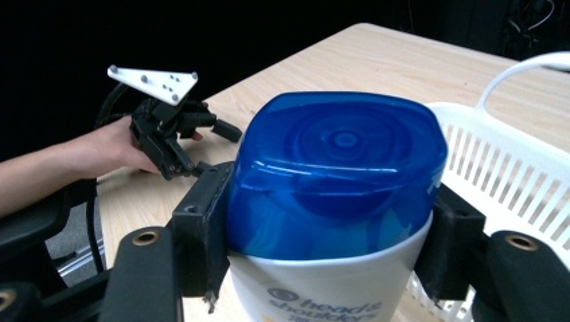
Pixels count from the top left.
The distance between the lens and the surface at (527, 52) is 126.9 centimeters.
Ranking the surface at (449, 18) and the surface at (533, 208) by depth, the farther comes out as the surface at (449, 18).
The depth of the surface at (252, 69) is 109.7 centimeters.
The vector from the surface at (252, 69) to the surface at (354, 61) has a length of 65.3 centimeters.
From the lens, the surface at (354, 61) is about 51.5 centimeters away.
